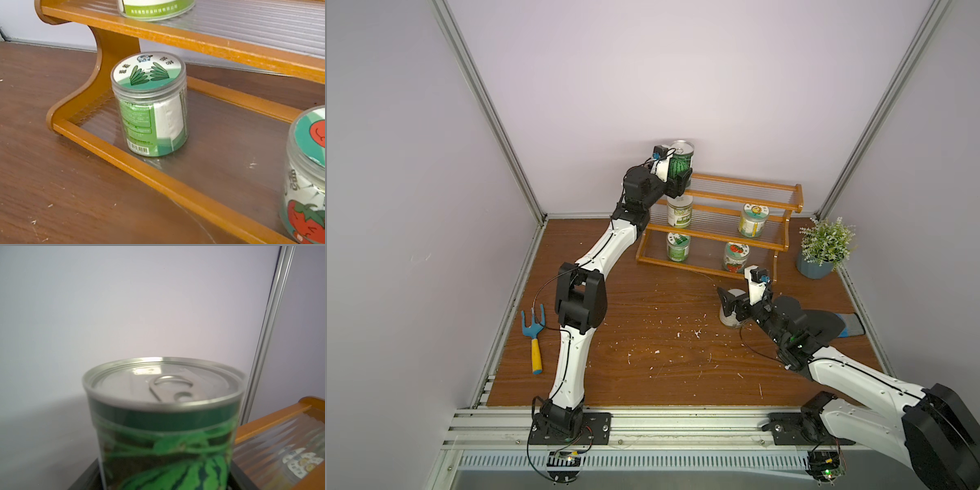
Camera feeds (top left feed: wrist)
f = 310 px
What does the leaf-lidded jar at (x=148, y=103) measure across?
Answer: ~73 millimeters
Give me the depth of the leaf-lidded jar at (x=148, y=103).
Answer: ~325 millimeters
